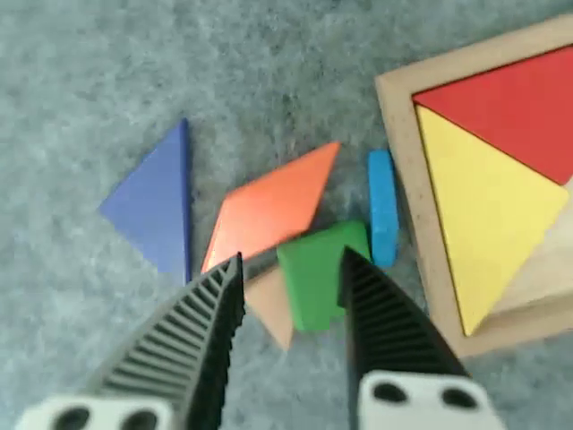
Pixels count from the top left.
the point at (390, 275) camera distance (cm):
15.9
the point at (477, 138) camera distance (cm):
13.5
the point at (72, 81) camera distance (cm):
13.9
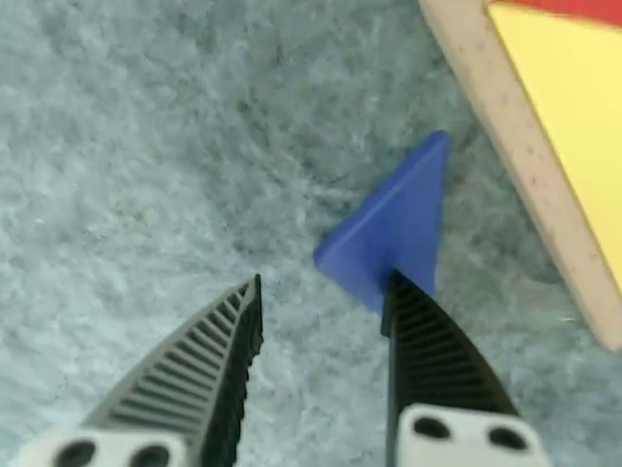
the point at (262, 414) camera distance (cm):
14.3
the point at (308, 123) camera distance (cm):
10.6
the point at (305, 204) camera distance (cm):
11.4
